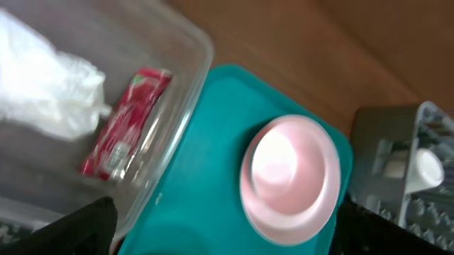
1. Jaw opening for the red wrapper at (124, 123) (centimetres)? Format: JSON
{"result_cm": 3.8}
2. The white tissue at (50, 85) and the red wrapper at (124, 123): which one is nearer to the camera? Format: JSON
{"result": "white tissue"}
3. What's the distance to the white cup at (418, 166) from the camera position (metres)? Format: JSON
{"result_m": 0.331}
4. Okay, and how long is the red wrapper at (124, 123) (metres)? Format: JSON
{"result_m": 0.134}
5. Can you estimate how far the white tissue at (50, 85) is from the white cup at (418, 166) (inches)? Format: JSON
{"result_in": 18.4}
